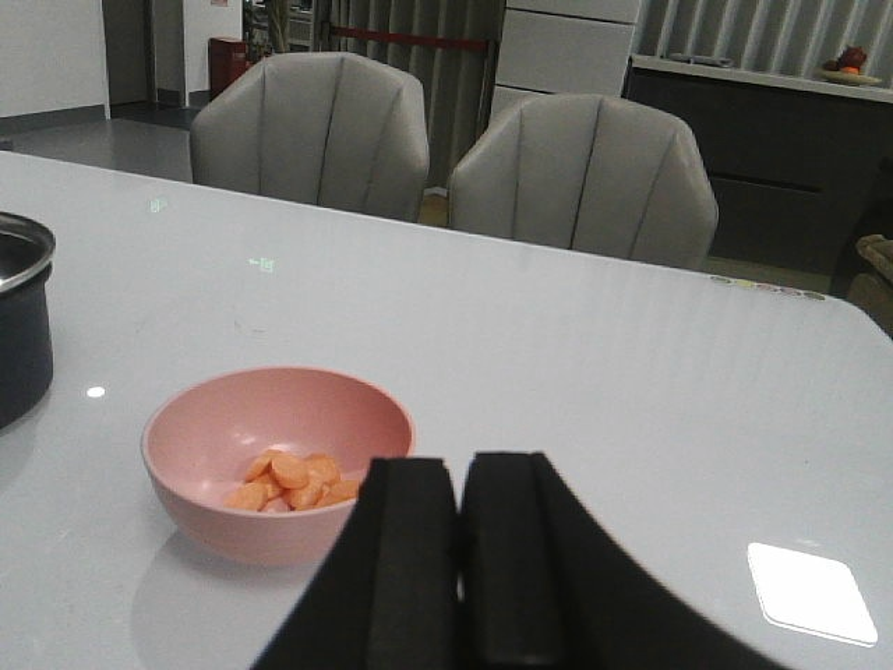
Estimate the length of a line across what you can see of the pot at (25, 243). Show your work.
Real size ≈ 13.2 cm
Edge pixels: (27, 219), (27, 411)
Size in the image = 411 - 219 = 192 px
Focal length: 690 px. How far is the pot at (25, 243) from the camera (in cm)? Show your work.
Depth = focal length × real size / size in the image = 690 × 13.2 / 192 = 47.4 cm
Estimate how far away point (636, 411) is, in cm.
53.5
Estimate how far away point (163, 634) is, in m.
0.300
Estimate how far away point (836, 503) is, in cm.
45.5
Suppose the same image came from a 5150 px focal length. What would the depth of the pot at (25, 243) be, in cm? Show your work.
Depth = focal length × real size / size in the image = 5150 × 13.2 / 192 = 354.1 cm
